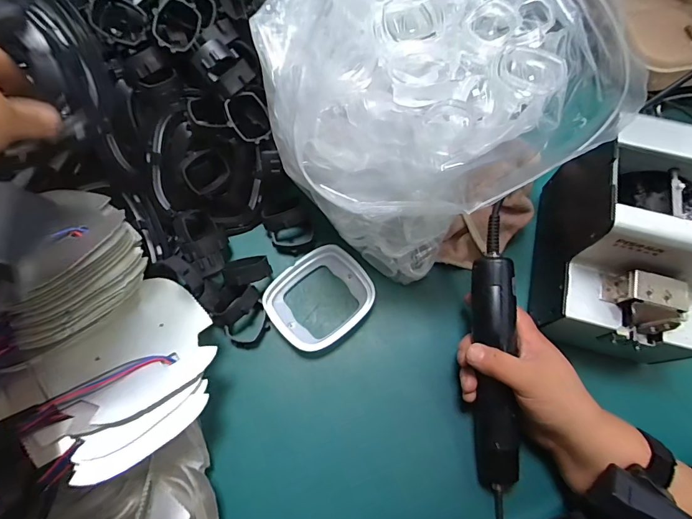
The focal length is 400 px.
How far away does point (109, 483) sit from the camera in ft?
0.99

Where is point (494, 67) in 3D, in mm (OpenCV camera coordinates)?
(106, -137, 281)

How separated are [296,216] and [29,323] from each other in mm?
245

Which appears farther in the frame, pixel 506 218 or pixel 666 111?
pixel 666 111

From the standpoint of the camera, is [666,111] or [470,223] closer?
[470,223]

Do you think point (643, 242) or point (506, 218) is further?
point (506, 218)

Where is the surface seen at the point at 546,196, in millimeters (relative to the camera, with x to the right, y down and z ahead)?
(232, -73, 452)

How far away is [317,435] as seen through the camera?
40.5 centimetres

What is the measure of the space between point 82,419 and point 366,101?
30.2 cm

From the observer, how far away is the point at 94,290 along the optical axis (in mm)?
312

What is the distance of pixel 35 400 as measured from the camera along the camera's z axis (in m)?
0.29

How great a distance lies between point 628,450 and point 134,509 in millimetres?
385

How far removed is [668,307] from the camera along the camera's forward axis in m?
0.32

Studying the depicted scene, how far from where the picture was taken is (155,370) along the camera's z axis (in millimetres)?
319

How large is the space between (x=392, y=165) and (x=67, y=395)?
0.979ft

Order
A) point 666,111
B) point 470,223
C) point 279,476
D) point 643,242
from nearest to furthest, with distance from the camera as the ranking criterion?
point 643,242
point 279,476
point 470,223
point 666,111

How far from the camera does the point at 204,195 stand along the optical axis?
1.322 ft

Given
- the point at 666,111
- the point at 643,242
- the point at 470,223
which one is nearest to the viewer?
the point at 643,242

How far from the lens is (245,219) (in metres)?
0.45

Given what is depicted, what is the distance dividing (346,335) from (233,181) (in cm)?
20.3

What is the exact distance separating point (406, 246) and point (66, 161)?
0.35 meters

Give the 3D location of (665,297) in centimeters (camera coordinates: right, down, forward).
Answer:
(26.2, 3.1, 32.0)

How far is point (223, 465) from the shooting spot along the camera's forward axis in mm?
374
